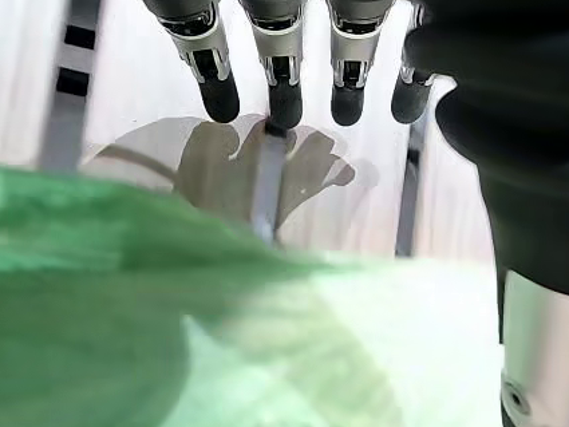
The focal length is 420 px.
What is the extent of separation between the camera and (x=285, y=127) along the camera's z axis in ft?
0.491

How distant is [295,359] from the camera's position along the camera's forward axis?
144mm

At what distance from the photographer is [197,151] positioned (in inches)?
5.57

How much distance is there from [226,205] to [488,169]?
103mm

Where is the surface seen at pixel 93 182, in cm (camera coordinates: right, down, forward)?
(-5.4, -0.9, 12.4)

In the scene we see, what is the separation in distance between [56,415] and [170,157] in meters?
0.076

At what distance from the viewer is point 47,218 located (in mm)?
115

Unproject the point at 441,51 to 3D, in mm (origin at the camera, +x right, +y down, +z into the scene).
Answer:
(21, -22, 55)

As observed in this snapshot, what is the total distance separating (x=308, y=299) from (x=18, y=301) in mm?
88

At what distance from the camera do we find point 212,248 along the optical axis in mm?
133

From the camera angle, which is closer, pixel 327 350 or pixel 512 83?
pixel 512 83

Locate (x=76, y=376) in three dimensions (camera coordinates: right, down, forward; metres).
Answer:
(-0.052, 0.041, 0.112)

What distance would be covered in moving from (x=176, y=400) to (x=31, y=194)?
0.069 m

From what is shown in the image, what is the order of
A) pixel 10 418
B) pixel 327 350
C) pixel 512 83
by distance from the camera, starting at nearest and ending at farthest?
1. pixel 512 83
2. pixel 10 418
3. pixel 327 350

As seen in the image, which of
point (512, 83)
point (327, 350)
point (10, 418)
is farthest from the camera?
point (327, 350)

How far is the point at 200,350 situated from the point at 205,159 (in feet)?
0.199

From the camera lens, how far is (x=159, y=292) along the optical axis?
12.6 centimetres

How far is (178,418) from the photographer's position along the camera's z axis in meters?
0.125

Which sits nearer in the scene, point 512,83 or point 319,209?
point 512,83

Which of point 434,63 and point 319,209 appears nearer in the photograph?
point 434,63

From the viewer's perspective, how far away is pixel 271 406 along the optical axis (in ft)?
0.442

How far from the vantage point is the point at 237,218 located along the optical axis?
0.148m

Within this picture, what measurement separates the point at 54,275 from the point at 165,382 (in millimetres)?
42
